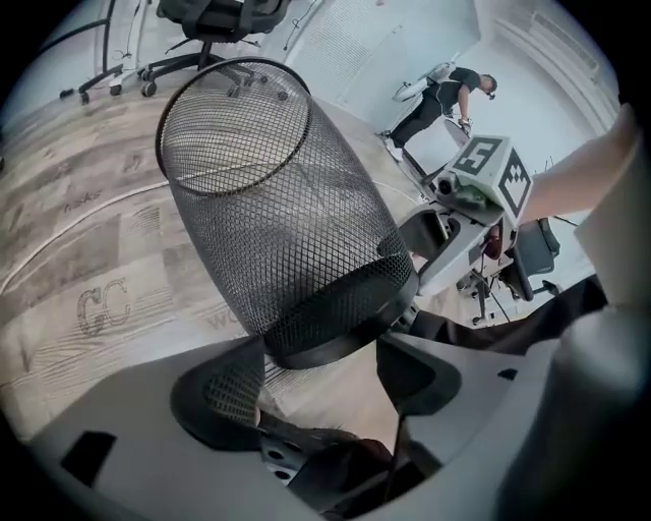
Query: Which object has the greater depth, the spot at [249, 339] or the spot at [356, 398]?
Result: the spot at [356, 398]
Query: How far is the spot at [449, 328] from me, looking through this camera?
Result: 207 millimetres
Query: The spot at [340, 364] is how far from the camera?
Result: 240 millimetres
Query: Would you say the spot at [355, 132] or the spot at [348, 375] is farther from the camera?
Result: the spot at [355, 132]
Query: what depth is the spot at [419, 252] at
Result: 214 millimetres
